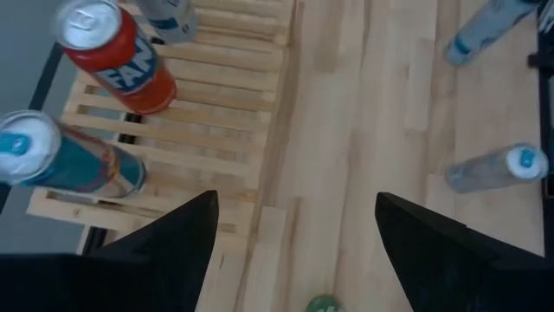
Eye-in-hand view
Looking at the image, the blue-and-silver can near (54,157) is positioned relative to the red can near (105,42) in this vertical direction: down.
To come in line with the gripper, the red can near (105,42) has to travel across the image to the right.
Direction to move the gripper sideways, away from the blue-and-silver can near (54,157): right.
